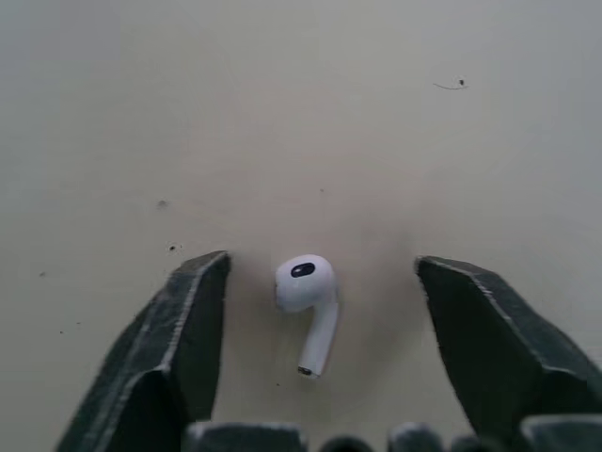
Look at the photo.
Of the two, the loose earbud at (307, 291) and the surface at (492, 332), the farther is the loose earbud at (307, 291).
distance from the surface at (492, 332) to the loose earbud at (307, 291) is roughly 4.9 centimeters
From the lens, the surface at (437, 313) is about 9.3 centimeters away.
